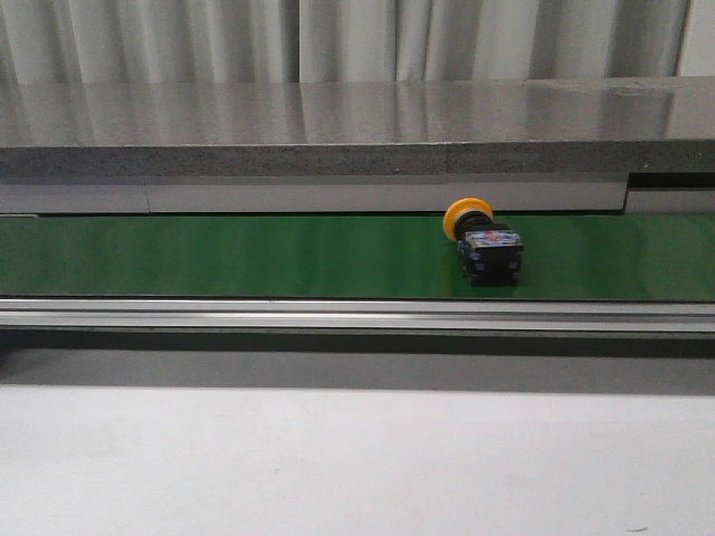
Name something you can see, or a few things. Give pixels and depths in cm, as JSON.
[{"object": "grey stone slab bench", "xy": [50, 130], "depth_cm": 129.8}, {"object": "white pleated curtain", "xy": [43, 41], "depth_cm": 125.0}, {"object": "grey conveyor rear rail", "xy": [637, 192], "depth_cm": 67.2}, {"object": "aluminium conveyor front rail", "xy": [182, 315], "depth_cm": 36.9}]
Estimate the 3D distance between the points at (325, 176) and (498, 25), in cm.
76.6
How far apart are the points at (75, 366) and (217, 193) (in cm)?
33.5
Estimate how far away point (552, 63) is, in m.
1.255
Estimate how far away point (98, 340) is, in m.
0.439
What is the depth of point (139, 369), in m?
0.404
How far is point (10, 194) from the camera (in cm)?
70.6
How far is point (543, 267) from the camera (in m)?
0.389
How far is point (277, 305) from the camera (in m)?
0.365
